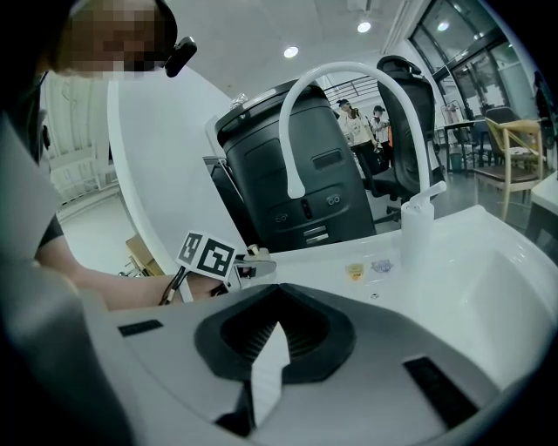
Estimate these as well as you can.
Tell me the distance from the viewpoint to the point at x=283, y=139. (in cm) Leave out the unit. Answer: 18.6
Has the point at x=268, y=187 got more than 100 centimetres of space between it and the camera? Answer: no
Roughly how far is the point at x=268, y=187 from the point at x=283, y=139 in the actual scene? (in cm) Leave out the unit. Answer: 35.1
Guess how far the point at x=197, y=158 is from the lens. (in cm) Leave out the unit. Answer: 37.4
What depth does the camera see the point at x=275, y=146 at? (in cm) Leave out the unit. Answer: 47.0
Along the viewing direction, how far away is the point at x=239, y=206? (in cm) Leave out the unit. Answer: 91.7
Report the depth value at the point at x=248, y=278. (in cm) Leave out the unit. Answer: 25.1
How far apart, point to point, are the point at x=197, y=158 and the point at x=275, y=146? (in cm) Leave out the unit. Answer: 28.4
